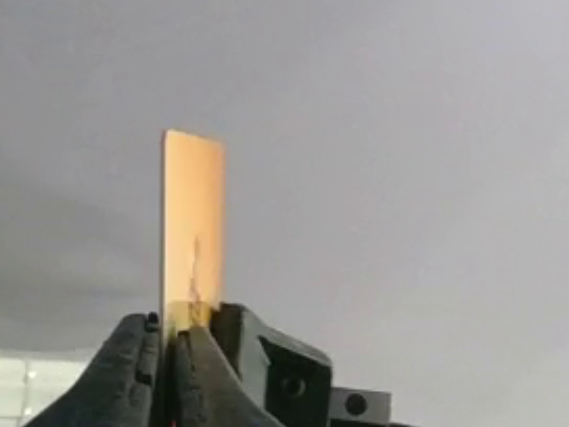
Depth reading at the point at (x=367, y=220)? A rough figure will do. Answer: 30 inches
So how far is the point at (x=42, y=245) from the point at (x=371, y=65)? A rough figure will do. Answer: 12 inches
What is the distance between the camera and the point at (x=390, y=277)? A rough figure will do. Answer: 31 inches
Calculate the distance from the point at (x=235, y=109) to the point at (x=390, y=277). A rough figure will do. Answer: 8 inches
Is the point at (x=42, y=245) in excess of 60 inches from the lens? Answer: No
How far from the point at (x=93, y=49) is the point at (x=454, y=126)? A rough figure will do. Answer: 11 inches
